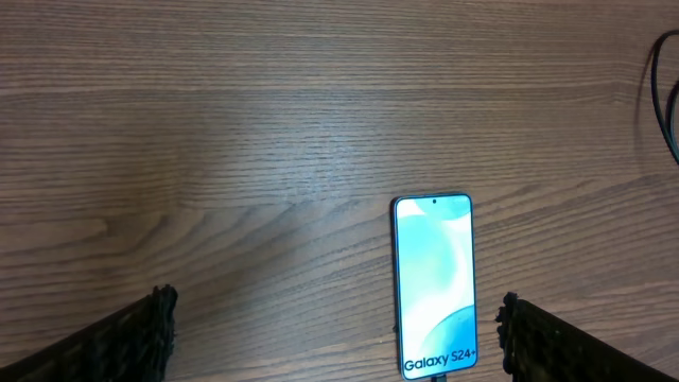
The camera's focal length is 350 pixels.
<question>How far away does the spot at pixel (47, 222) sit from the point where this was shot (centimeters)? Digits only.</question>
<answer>23.1</answer>
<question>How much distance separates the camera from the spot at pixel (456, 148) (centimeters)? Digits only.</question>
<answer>31.3</answer>
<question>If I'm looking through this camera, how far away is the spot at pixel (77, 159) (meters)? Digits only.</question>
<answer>0.235</answer>
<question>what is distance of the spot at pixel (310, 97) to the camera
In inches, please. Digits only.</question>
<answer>10.9</answer>
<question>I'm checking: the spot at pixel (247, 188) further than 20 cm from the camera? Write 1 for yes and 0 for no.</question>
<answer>1</answer>
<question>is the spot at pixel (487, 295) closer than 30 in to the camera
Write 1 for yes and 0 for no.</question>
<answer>1</answer>
